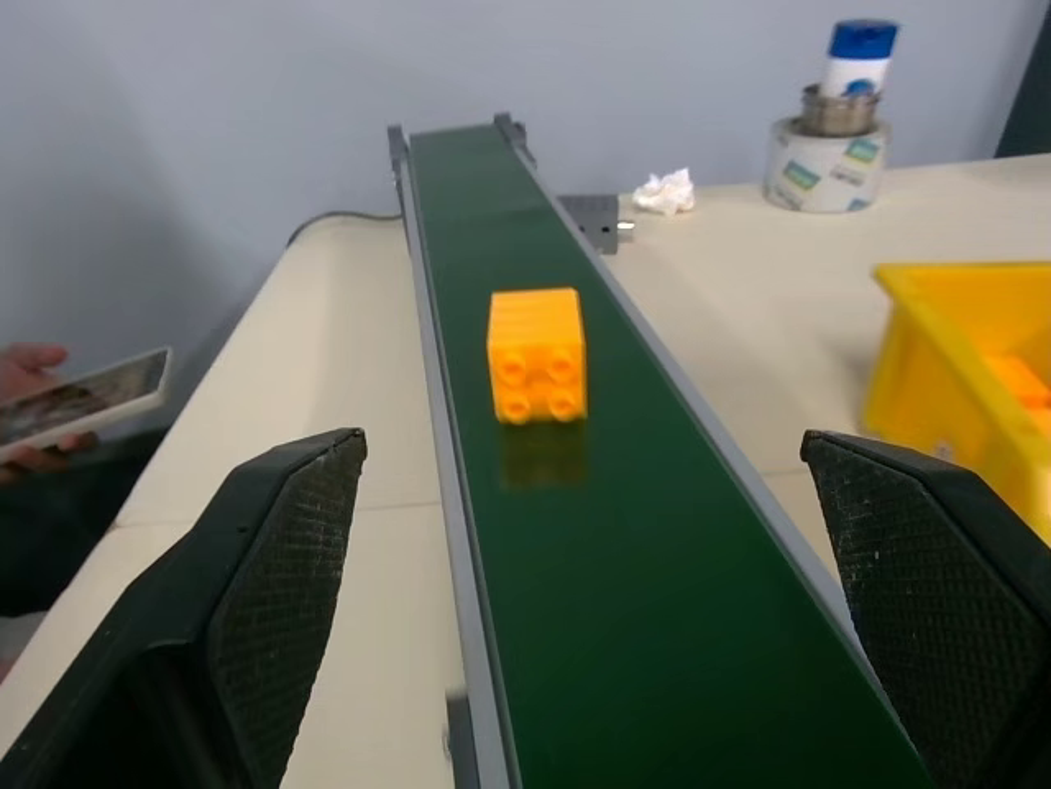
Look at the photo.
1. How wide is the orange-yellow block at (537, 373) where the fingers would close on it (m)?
0.03m
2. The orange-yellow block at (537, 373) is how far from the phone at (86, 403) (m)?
0.39m
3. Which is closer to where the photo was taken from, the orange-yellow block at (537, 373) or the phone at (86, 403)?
the orange-yellow block
